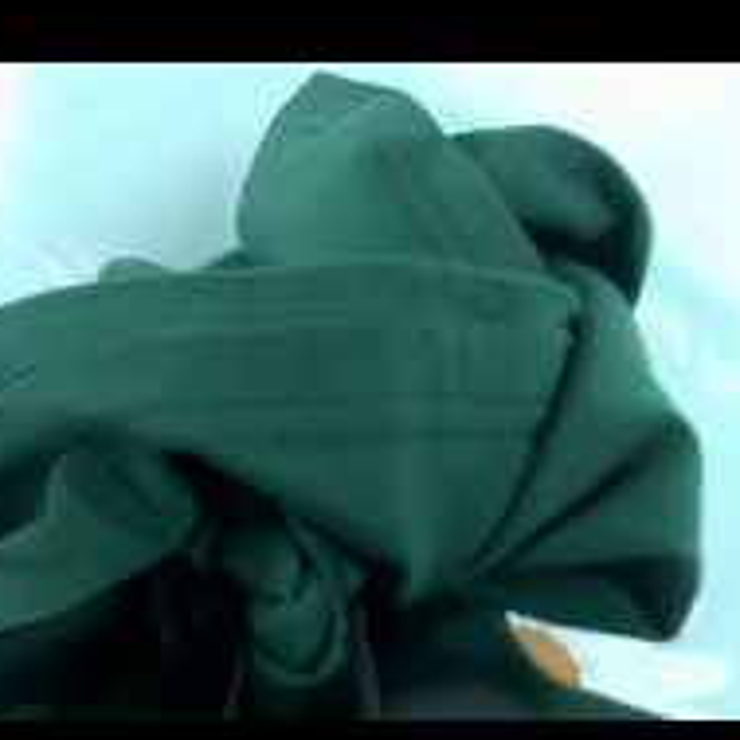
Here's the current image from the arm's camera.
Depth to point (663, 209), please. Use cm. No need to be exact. Maybe 30 cm.
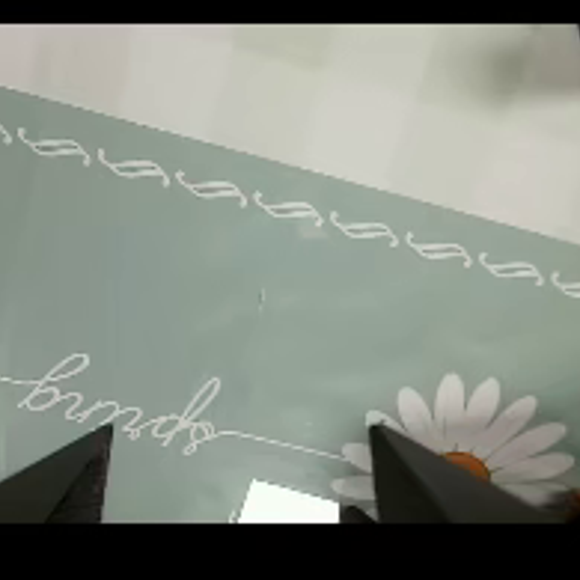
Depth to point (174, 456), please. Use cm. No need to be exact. Maybe 35 cm.
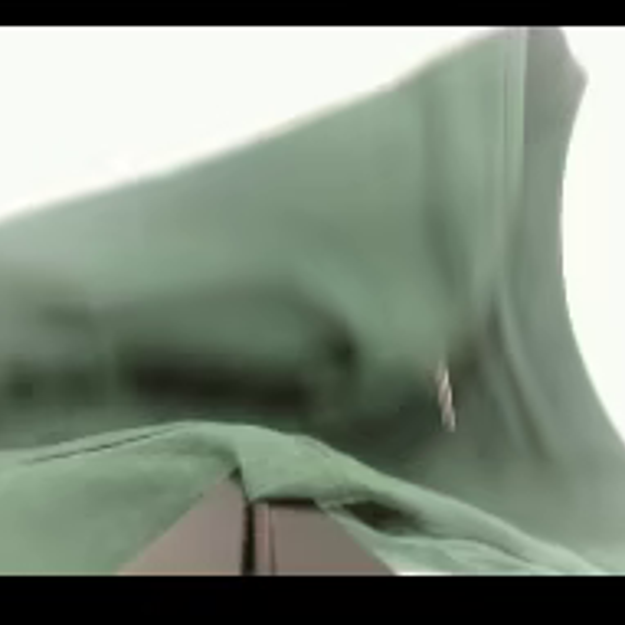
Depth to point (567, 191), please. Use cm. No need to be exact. Maybe 30 cm.
